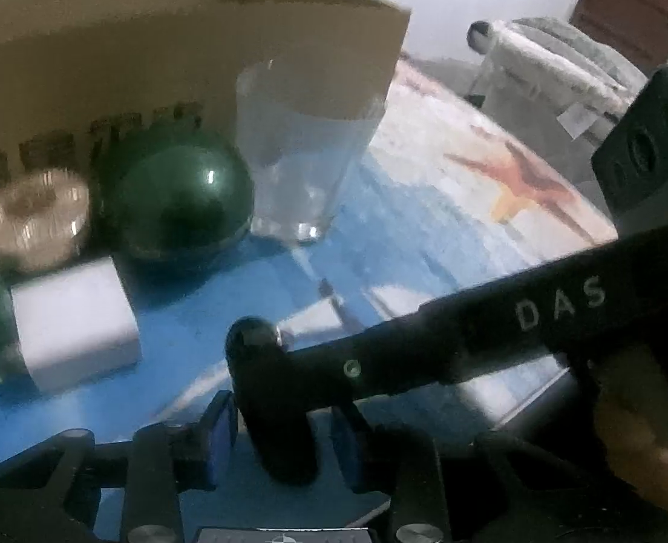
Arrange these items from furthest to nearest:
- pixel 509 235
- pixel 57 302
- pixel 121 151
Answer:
pixel 509 235 > pixel 121 151 > pixel 57 302

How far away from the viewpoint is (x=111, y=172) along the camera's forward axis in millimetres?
181

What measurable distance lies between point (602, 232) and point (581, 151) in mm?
367

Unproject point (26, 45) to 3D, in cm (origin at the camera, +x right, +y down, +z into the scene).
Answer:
(-12.5, -9.9, 14.0)

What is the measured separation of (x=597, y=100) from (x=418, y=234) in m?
0.55

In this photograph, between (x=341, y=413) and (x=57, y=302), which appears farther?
(x=57, y=302)

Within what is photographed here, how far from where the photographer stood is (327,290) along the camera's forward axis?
0.23m

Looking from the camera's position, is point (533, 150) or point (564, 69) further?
point (533, 150)

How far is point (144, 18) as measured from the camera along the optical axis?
0.17 m

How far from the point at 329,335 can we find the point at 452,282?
0.09m

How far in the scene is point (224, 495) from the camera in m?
0.15

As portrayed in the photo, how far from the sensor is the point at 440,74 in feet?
7.04

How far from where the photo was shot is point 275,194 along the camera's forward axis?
0.23m

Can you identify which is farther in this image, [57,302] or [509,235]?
[509,235]

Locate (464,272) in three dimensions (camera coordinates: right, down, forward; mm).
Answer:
(82, 0, 274)

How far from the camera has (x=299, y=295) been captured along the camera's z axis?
227 mm

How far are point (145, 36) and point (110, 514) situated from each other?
0.20 m

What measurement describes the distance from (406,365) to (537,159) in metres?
0.41

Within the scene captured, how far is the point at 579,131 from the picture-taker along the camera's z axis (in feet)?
2.11

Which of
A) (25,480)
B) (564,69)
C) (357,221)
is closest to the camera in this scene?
(25,480)

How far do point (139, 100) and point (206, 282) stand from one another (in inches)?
3.93

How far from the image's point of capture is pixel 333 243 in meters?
0.26

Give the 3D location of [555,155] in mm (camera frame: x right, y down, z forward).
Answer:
(387, -204, 701)
